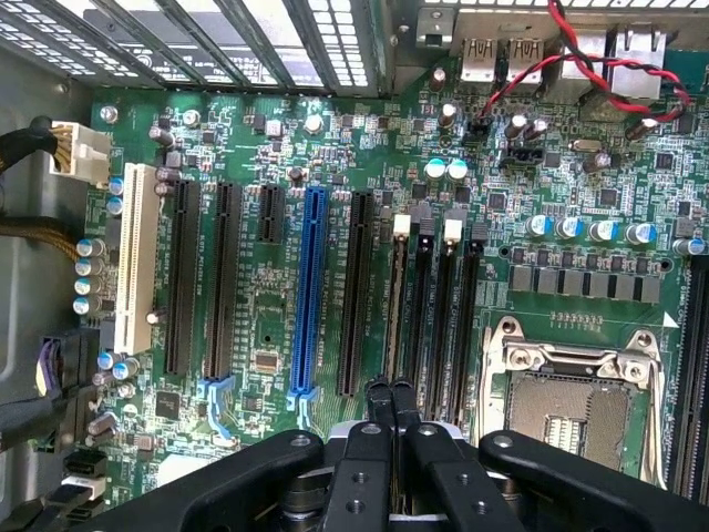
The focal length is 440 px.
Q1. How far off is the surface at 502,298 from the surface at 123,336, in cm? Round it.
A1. 17cm.

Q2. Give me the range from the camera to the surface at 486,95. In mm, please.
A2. 187mm.

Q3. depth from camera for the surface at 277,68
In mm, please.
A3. 173mm.

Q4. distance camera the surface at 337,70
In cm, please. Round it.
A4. 17cm.

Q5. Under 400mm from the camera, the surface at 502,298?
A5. Yes.

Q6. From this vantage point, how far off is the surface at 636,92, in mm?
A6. 154mm.

